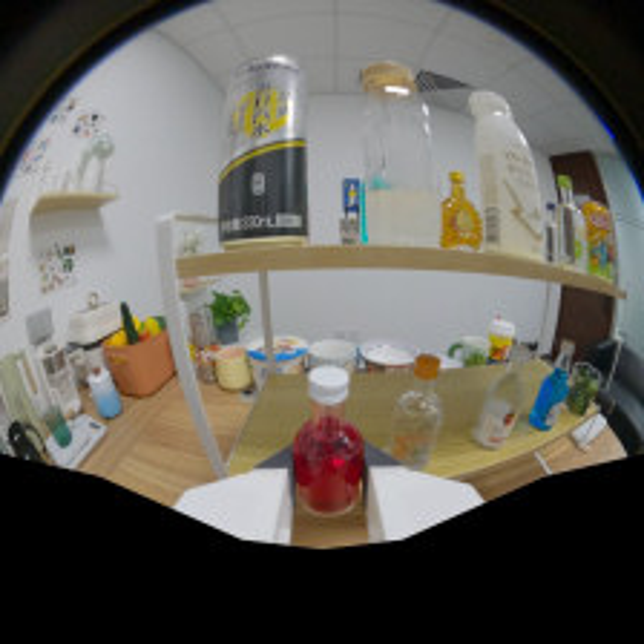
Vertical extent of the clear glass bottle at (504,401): 9.5 centimetres
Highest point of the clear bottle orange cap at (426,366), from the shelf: 9.7 centimetres
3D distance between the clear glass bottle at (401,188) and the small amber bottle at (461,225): 15.0 centimetres
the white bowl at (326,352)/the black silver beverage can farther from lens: The white bowl
